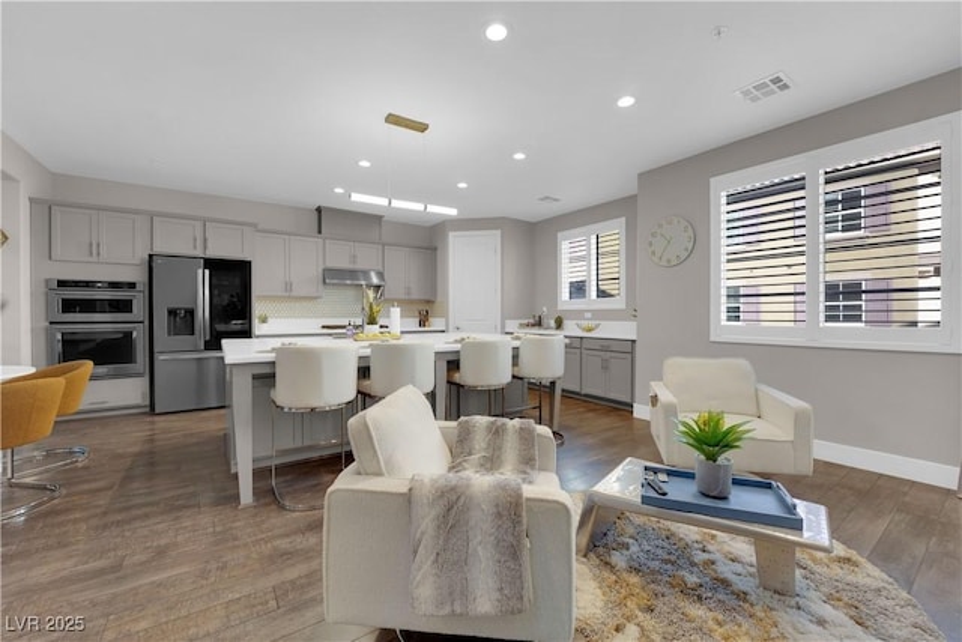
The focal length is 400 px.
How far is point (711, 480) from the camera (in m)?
1.658
